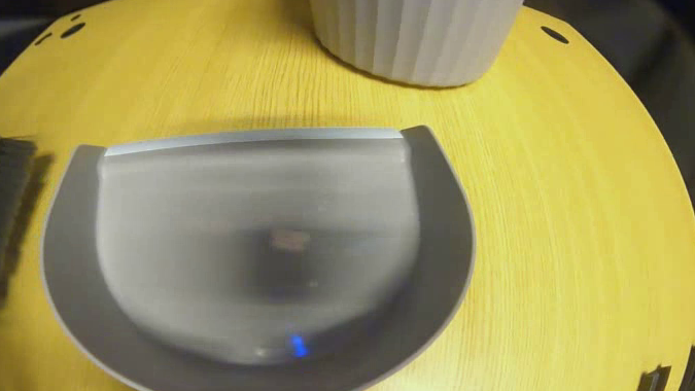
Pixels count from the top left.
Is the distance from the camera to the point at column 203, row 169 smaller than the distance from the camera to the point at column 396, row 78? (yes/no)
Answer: Yes.
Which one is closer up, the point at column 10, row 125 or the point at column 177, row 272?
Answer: The point at column 177, row 272.
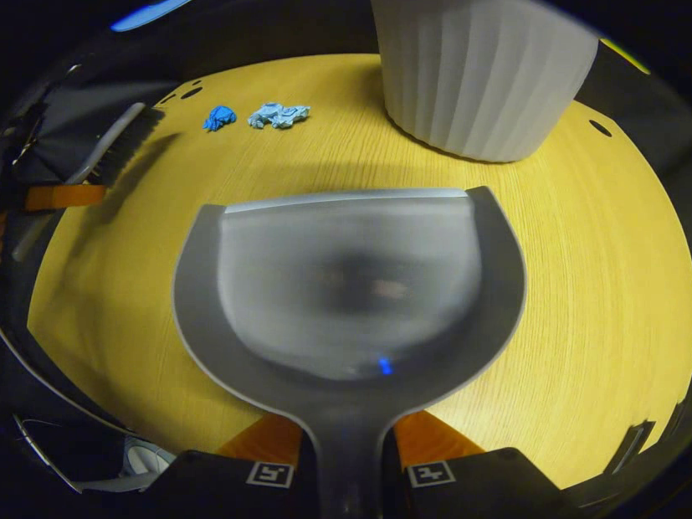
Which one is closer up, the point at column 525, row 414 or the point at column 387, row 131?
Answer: The point at column 525, row 414.
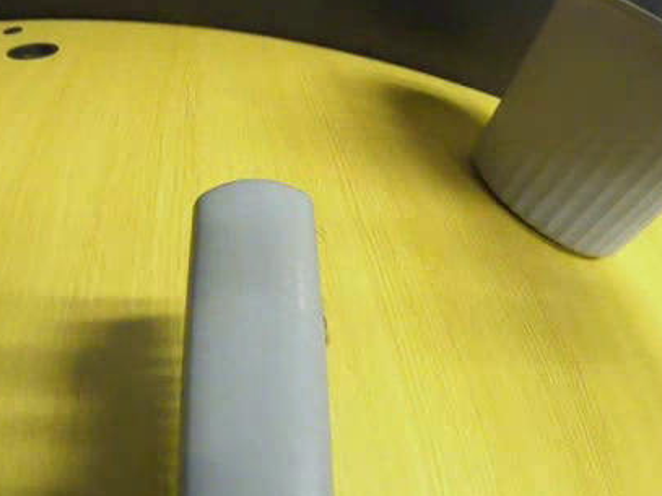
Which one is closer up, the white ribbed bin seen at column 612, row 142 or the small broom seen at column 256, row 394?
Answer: The small broom.
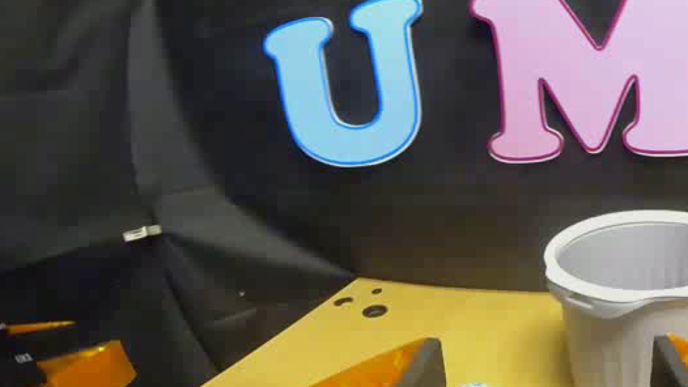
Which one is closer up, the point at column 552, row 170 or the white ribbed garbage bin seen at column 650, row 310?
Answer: The white ribbed garbage bin seen at column 650, row 310.
